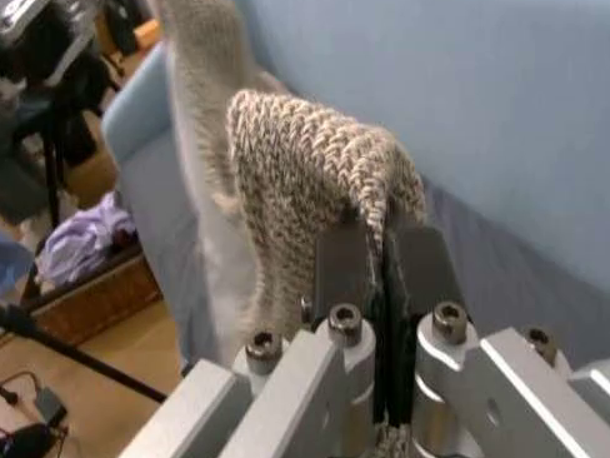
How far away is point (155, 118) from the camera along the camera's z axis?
4.023 feet

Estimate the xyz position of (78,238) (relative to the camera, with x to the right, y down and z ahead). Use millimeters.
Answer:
(-713, 21, 1322)

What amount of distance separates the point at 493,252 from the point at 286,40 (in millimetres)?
868

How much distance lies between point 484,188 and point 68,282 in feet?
4.07

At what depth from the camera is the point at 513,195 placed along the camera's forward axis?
0.75m

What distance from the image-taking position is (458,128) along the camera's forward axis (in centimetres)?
81.4

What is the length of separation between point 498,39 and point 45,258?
1364mm

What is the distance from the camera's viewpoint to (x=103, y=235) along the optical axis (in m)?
1.34

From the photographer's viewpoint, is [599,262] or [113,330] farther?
[113,330]

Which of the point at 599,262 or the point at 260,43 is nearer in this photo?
the point at 599,262

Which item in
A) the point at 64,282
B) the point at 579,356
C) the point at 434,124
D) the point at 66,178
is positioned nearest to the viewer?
the point at 579,356

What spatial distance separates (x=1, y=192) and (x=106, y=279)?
603 mm

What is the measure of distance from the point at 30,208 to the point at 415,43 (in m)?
1.56

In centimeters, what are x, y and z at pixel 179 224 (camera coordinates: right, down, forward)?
(-30.0, -0.9, 99.8)

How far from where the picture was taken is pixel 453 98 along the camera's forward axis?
0.80m

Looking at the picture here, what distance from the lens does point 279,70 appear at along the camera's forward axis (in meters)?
1.43

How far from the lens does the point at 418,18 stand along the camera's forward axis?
0.81 m

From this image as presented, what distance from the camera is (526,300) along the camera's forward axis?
2.071 feet

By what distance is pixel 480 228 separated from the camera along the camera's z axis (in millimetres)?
763

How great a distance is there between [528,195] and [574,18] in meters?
0.25

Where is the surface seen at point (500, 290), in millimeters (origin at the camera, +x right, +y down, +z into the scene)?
(325, 77, 654)

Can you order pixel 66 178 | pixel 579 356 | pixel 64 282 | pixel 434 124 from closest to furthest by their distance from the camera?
pixel 579 356 → pixel 434 124 → pixel 64 282 → pixel 66 178
